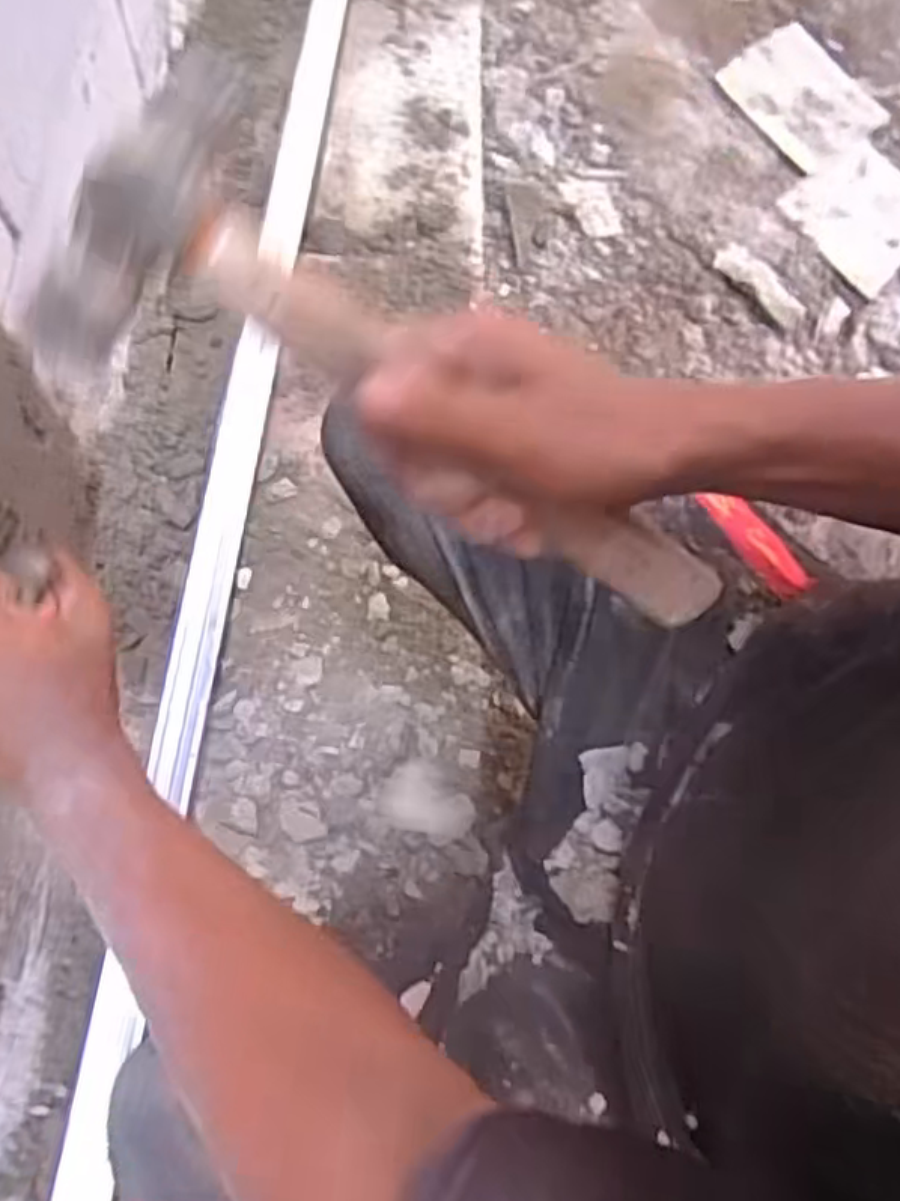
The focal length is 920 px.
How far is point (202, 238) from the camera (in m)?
0.34
